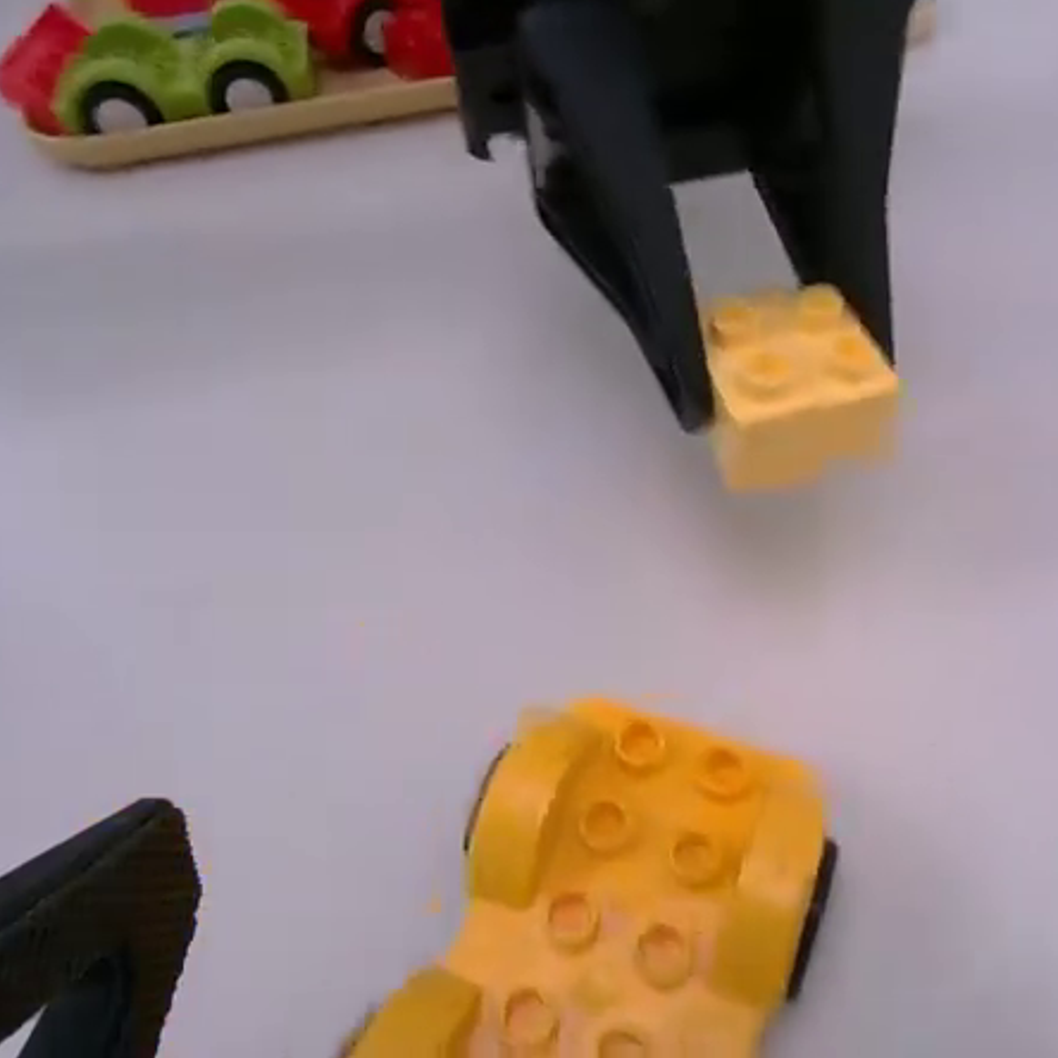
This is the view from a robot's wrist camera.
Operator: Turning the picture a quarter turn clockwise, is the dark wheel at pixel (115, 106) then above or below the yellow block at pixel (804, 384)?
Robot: above
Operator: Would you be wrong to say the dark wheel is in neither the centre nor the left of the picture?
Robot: yes
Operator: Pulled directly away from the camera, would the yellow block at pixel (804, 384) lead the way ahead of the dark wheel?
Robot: no
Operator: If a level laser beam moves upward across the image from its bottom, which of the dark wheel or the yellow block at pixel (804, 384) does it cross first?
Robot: the yellow block
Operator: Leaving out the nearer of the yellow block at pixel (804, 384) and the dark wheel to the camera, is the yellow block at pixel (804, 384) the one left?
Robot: no
